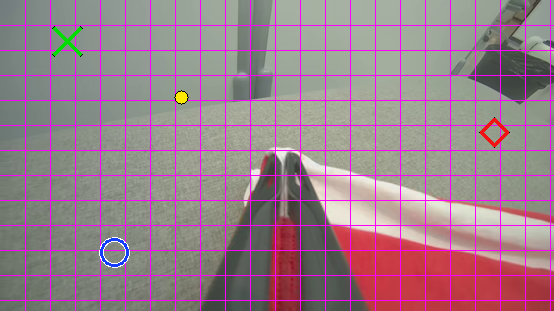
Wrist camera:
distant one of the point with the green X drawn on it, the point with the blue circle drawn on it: The point with the green X drawn on it.
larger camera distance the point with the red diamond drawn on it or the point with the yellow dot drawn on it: The point with the yellow dot drawn on it.
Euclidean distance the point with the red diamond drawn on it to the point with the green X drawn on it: 0.615 metres.
